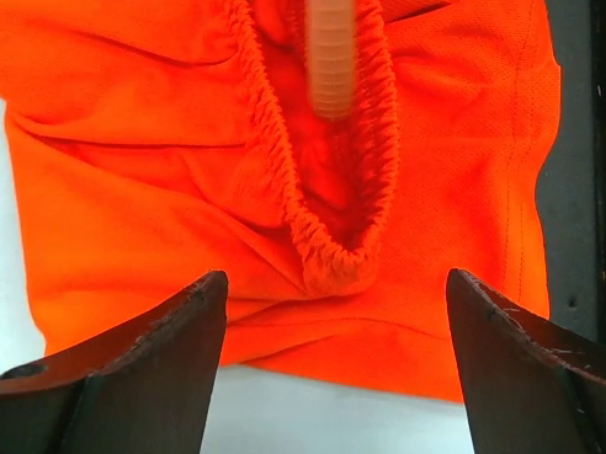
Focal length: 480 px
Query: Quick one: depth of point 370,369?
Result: The camera is 9.3in from point 370,369.
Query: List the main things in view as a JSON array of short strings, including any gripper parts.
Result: ["fabric garment", "left gripper finger", "right gripper finger", "blurry tan rod-like object", "pale surface", "dark area at the right edge"]
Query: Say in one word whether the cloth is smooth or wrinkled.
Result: Wrinkled
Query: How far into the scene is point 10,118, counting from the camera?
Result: 10.5in.
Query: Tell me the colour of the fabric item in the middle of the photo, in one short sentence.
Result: The fabric is bright orange-red.
